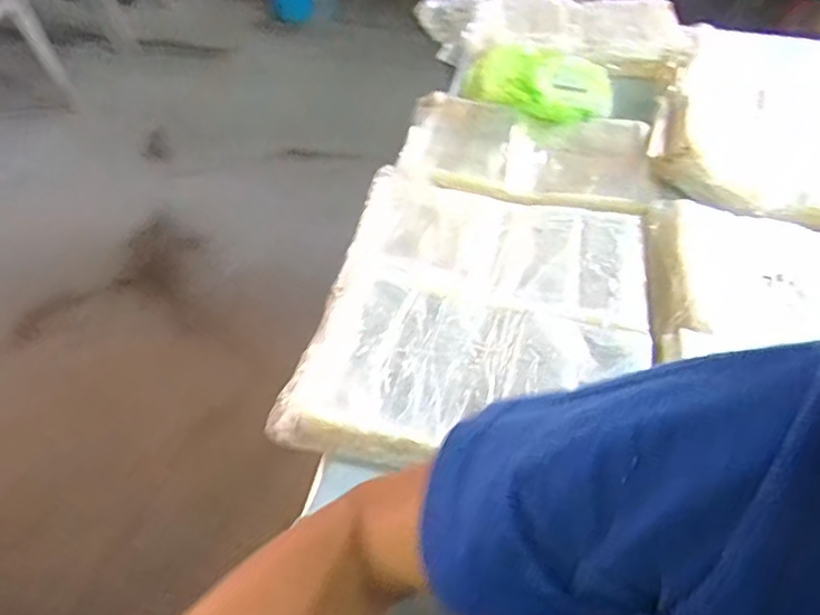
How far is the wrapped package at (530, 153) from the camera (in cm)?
103.8
